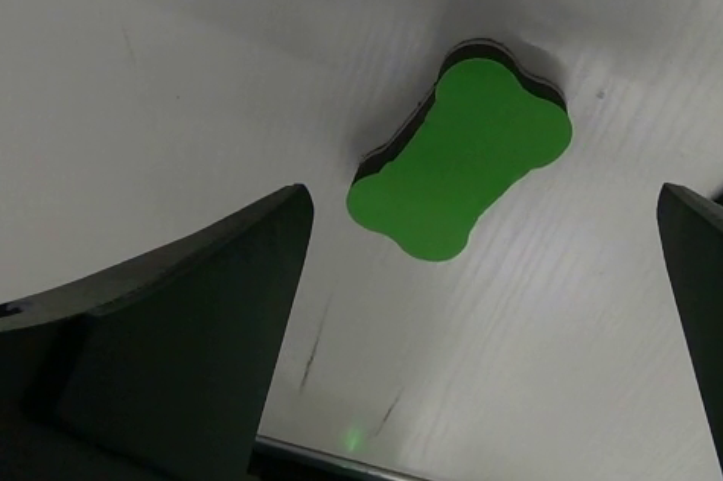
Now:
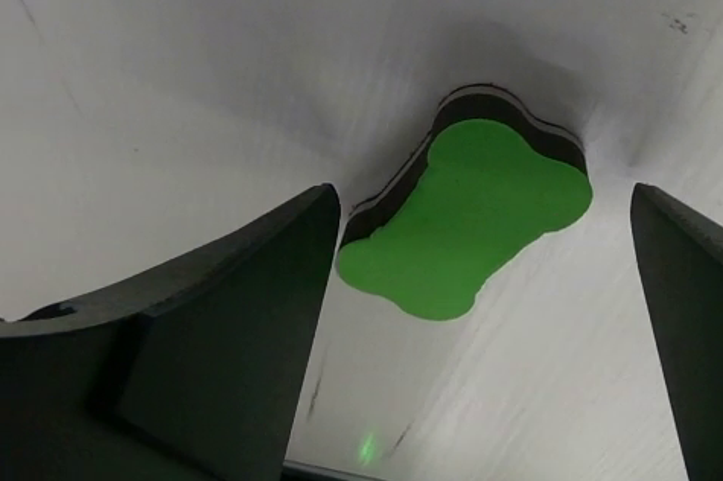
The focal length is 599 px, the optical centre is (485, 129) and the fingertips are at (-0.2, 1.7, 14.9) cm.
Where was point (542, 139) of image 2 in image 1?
[530, 83]
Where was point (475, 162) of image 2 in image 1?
[474, 98]
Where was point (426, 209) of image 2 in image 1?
[431, 142]
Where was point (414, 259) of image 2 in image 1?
[417, 195]
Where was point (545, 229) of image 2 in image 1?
[531, 165]
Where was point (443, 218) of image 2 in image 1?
[445, 153]
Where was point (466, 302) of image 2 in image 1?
[460, 240]
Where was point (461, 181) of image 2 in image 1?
[461, 118]
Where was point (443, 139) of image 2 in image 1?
[449, 76]
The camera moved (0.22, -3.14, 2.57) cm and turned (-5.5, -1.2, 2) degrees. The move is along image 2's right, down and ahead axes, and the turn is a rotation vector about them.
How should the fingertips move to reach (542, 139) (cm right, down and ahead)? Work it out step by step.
Match in image 1: (530, 83)
Lens distortion: small
With the camera's turn undone = (530, 83) rotated by (5.5, 1.2, -2) degrees = (541, 23)
Shift in y = 23 − 139 = -116 px
Pixels from centre = 23 − 129 = -106 px
Depth = (focal length × move down − pixels from centre × move ahead) / shift = (599 × (-3.14) − (-106) × 2.57) / (-116) = (-1880.86 − (-272.42)) / (-116) = -1608.44 / (-116) = 13.9 cm
Right of the camera = (x − centre x) × depth / focal length = (542 − 485) × 13.9 / 599 = 1.3 cm
Down from the camera = (y − centre y) × depth / focal length = (139 − 129) × 13.9 / 599 = 0.2 cm
Offset = (right, down, depth) − fingertips = (1.3, 0.2, 13.9) − (-0.2, 1.7, 14.9) = (1.5, -1.5, -1.0) cm
Between the fingers? maybe
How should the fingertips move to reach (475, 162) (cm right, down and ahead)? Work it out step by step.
Match in image 1: (474, 98)
Lens distortion: small
With the camera's turn undone = (474, 98) rotated by (5.5, 1.2, -2) degrees = (484, 40)
Shift in y = 40 − 162 = -122 px
Pixels from centre = 40 − 129 = -89 px
Depth = (focal length × move down − pixels from centre × move ahead) / shift = (599 × (-3.14) − (-89) × 2.57) / (-122) = (-1880.86 − (-228.73)) / (-122) = -1652.13 / (-122) = 13.5 cm
Right of the camera = (x − centre x) × depth / focal length = (475 − 485) × 13.5 / 599 = -0.2 cm
Down from the camera = (y − centre y) × depth / focal length = (162 − 129) × 13.5 / 599 = 0.7 cm
Offset = (right, down, depth) − fingertips = (-0.2, 0.7, 13.5) − (-0.2, 1.7, 14.9) = (0.0, -1.0, -1.4) cm
Between the fingers? maybe
